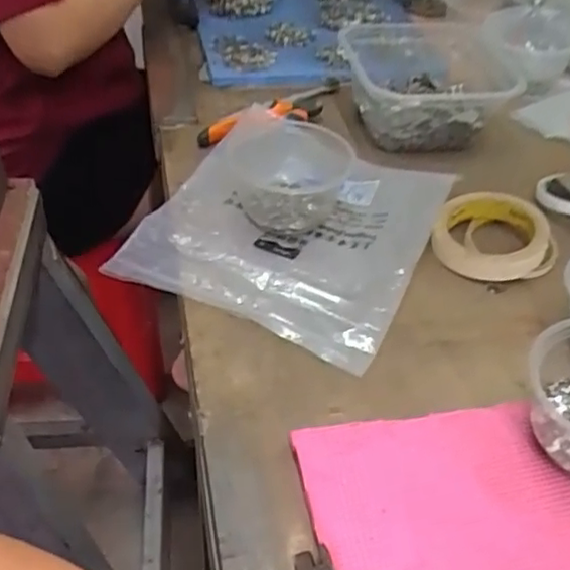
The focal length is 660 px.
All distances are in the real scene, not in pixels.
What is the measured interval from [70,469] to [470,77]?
87.8 cm

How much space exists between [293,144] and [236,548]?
0.397 metres

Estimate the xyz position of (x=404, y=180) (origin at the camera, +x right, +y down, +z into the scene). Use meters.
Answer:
(0.116, -0.101, 0.648)

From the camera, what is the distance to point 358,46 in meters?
0.786

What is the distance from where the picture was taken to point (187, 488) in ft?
3.738

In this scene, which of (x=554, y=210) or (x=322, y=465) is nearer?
(x=322, y=465)

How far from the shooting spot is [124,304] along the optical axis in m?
1.235

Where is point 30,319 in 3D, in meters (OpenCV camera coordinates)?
(-0.299, 0.041, 0.767)

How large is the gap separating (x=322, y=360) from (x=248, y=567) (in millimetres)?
165

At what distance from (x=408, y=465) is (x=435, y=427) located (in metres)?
0.042

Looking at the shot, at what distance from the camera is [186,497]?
1.138 metres

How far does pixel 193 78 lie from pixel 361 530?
0.567 metres

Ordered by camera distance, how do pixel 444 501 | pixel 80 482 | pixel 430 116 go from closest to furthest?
pixel 444 501 < pixel 430 116 < pixel 80 482

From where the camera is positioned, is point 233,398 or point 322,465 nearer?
point 322,465

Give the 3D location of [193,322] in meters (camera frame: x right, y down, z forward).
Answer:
(-0.070, 0.029, 0.503)

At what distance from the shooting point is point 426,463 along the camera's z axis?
16.41 inches

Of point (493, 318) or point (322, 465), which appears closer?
point (322, 465)

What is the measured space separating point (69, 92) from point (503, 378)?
61.2cm

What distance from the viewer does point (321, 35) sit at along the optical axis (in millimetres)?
857

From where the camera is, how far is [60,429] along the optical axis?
1038mm

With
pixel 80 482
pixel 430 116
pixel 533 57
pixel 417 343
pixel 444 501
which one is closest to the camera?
pixel 444 501

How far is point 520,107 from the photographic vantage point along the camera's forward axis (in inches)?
31.80

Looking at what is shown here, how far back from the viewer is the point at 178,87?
30.34 inches
